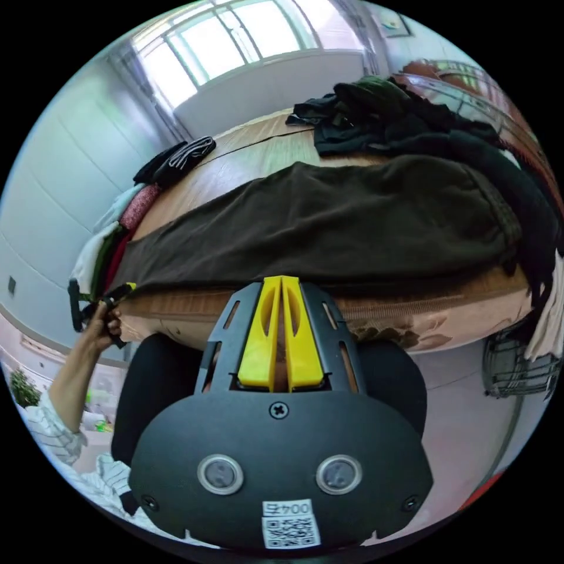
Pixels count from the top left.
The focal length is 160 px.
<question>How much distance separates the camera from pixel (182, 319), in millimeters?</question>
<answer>312 millimeters</answer>
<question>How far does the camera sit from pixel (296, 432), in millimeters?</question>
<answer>39 millimeters</answer>
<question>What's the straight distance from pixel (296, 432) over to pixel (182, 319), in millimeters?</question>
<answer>353 millimeters</answer>
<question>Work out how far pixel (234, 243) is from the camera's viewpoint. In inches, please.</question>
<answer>12.1 inches</answer>
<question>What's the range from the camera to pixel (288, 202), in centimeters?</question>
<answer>31.8 centimeters</answer>
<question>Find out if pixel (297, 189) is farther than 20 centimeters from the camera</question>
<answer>yes</answer>
